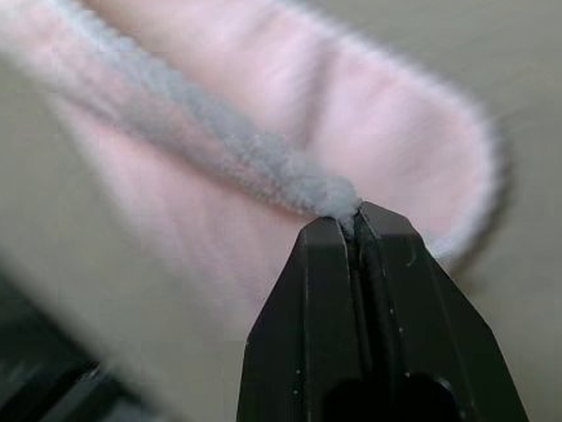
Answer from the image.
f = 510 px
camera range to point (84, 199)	9.2 inches
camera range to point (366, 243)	3.2 inches
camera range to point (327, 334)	2.5 inches
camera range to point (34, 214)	9.4 inches
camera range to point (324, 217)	3.7 inches
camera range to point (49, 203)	9.4 inches
